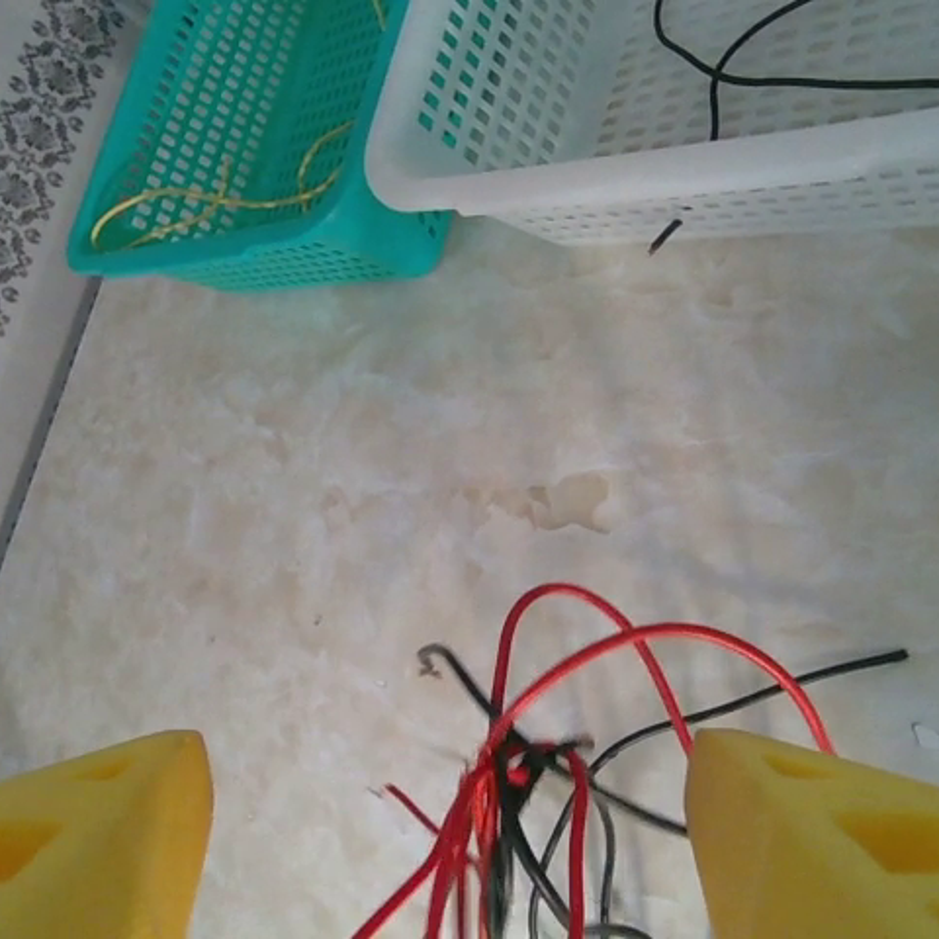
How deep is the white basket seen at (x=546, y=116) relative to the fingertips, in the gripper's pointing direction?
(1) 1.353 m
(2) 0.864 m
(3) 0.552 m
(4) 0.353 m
(4) 0.353 m
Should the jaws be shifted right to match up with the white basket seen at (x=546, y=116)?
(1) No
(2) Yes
(2) Yes
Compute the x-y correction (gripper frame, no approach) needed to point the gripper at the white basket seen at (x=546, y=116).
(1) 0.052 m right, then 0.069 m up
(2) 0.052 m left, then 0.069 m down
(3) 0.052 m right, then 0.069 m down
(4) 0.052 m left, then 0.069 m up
(1) 0.052 m right, then 0.069 m up
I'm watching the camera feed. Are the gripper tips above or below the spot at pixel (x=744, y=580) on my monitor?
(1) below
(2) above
(1) below
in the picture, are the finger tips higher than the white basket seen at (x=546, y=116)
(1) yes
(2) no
(2) no
